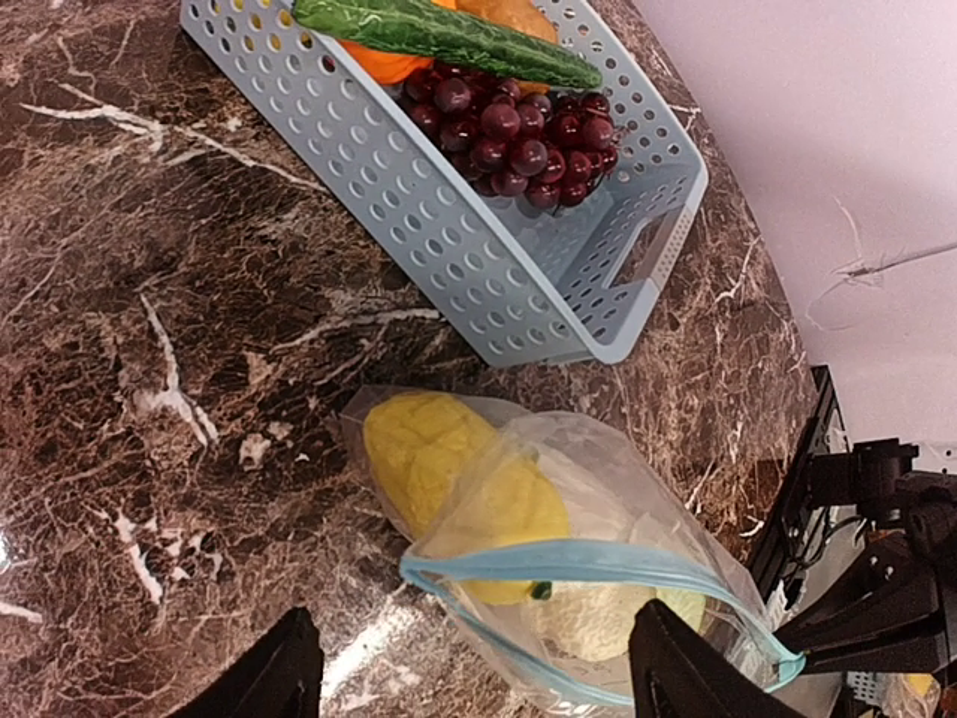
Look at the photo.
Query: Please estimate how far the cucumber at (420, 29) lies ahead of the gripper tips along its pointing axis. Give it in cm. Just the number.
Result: 15.5
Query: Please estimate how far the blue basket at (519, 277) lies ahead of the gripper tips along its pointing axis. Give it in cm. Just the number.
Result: 14.4
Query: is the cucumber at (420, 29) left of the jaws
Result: Yep.
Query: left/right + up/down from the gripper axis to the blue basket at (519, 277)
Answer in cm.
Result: 1.9 right, 3.3 up
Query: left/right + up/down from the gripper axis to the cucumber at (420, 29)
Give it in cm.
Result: 2.2 left, 13.8 up
